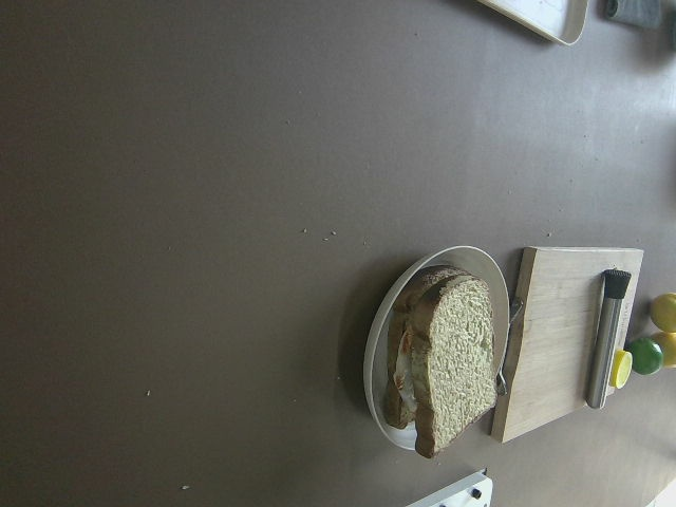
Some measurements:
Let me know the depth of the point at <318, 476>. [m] Depth: 0.404 m.
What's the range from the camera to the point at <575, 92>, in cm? 56.7 cm from the camera.
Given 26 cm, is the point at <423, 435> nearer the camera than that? No
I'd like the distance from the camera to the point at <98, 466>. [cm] Maybe 28.9 cm.
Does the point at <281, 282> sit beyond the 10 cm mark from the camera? Yes
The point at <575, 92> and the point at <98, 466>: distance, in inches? Estimated: 23.2 in.
